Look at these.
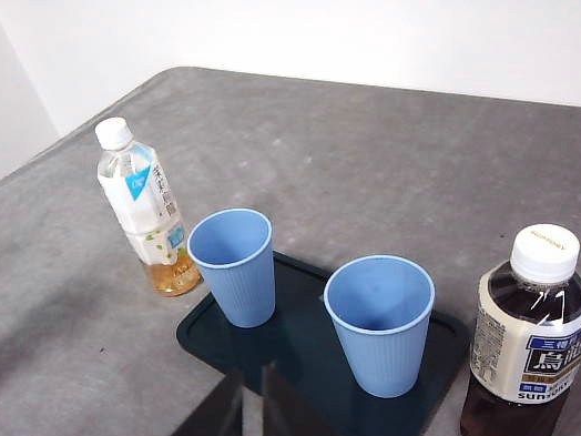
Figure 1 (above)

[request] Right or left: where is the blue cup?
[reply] Right
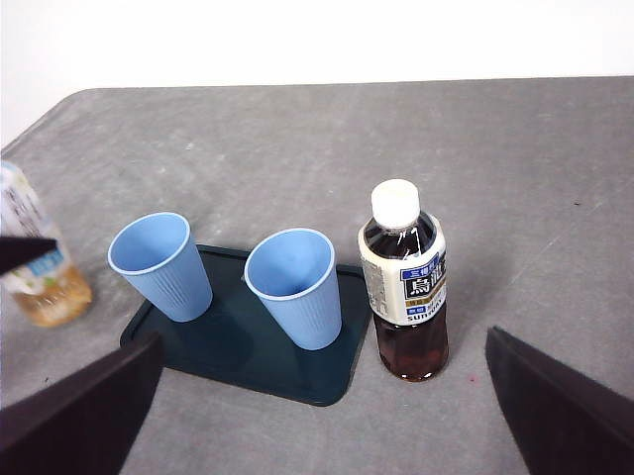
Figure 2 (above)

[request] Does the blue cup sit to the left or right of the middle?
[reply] Left
